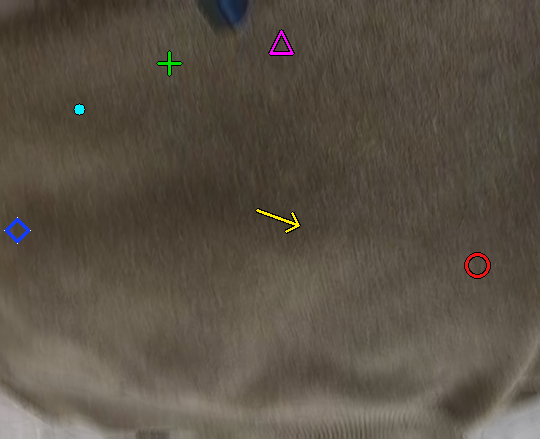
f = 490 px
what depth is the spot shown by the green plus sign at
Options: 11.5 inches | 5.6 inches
5.6 inches
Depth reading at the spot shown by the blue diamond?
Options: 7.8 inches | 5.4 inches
7.8 inches
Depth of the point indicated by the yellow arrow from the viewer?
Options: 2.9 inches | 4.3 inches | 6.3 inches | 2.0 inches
6.3 inches
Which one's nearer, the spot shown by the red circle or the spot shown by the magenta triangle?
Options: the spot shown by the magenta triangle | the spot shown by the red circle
the spot shown by the magenta triangle
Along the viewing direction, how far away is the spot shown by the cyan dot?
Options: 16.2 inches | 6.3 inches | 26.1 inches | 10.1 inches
6.3 inches
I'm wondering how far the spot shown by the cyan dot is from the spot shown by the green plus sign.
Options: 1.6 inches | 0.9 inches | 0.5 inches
1.6 inches
